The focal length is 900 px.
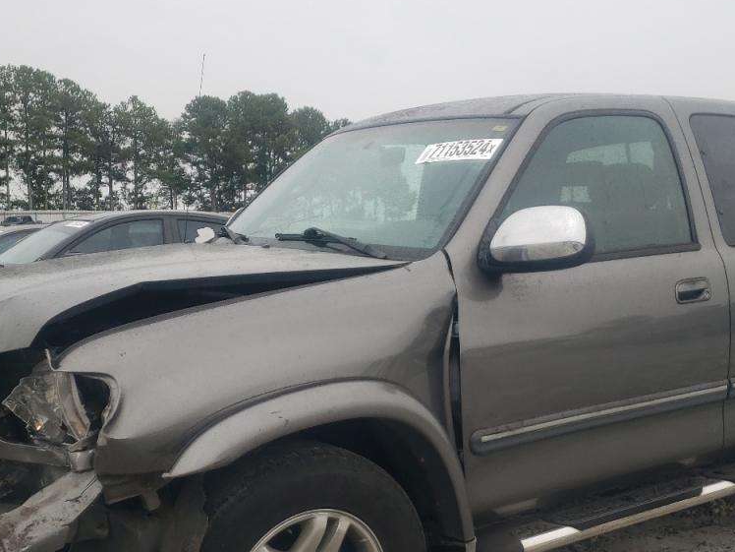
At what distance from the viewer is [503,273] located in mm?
2908

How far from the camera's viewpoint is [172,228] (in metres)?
9.98

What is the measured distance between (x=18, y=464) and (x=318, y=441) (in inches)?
33.1

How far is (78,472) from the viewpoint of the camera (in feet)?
7.61

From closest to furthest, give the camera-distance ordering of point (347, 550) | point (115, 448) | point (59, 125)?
point (115, 448)
point (347, 550)
point (59, 125)

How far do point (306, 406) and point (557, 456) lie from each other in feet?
3.40

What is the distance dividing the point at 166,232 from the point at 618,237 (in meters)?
7.30

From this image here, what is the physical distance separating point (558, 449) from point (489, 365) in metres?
0.45

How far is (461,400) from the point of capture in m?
2.82

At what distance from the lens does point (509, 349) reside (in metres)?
2.90

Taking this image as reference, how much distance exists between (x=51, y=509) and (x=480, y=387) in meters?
1.29

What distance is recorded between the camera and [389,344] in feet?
8.89

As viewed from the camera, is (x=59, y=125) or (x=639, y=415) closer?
(x=639, y=415)

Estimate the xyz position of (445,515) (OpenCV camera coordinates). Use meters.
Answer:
(0.25, 0.76, 2.81)

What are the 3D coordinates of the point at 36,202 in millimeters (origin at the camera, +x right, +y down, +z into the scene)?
(-26292, -5741, 75898)

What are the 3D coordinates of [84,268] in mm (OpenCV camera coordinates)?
(-890, -20, 2974)

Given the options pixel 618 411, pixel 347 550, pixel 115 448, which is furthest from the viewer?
pixel 618 411

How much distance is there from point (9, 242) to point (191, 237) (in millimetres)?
2860

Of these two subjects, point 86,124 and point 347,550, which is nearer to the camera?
point 347,550

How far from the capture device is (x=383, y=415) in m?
2.61

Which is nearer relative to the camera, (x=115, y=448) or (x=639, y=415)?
(x=115, y=448)

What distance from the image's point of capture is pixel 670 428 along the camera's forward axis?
3.34m

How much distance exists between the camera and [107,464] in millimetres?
2239
